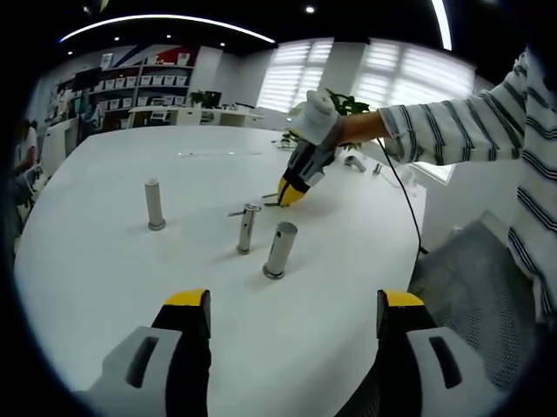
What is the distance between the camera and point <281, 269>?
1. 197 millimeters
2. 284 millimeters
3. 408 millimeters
1
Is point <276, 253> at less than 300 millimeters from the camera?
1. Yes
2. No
1
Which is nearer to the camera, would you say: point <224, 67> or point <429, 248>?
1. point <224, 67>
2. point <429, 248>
2
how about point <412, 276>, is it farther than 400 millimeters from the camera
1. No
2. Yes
1
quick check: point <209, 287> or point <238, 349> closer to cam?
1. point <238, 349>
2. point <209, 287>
1
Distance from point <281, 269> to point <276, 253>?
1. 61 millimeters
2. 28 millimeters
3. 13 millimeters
2
